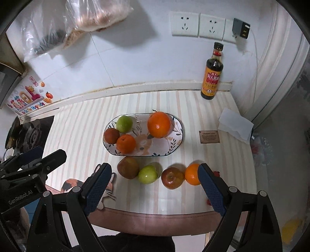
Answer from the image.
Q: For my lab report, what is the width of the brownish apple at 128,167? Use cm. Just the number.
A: 6.3
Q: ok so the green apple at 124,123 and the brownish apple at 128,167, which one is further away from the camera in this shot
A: green apple
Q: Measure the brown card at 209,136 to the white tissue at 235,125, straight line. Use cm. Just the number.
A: 11.5
